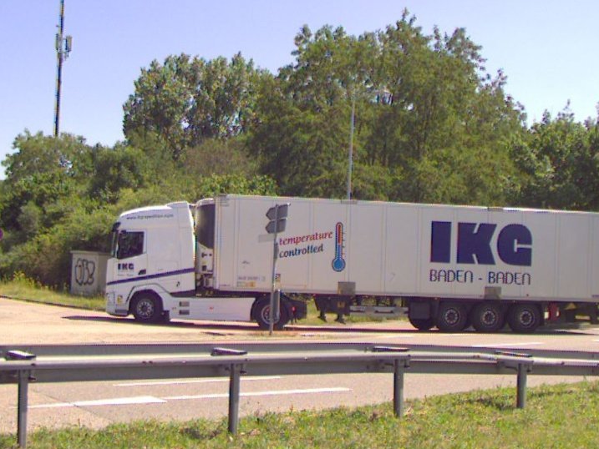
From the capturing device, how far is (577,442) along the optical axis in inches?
294

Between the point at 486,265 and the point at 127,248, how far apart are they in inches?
462

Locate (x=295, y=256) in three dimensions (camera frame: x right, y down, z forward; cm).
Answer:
(-20, 100, 2593)

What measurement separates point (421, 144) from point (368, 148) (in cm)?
509

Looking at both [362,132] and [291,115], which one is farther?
[362,132]

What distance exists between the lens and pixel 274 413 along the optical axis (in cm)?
823

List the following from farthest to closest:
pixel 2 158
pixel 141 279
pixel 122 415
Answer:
pixel 2 158, pixel 141 279, pixel 122 415

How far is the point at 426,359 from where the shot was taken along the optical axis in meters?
9.52

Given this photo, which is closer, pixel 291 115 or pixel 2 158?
pixel 291 115

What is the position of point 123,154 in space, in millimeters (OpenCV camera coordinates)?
(-10270, -3850, 47025)

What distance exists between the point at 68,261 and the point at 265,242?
16.4m

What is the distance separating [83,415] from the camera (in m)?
8.34

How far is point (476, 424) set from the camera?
8.26m

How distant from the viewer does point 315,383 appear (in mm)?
11495

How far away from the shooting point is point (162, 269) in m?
25.8

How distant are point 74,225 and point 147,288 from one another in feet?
50.0

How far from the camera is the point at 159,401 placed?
32.0 feet

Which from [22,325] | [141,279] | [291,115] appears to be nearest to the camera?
[22,325]

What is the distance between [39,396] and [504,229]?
69.2 feet

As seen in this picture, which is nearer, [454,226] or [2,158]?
[454,226]

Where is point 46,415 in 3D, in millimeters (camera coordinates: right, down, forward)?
(-2630, 1902, 8202)

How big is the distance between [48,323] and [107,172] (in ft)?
88.5

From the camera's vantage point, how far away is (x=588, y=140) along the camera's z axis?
32.4 meters
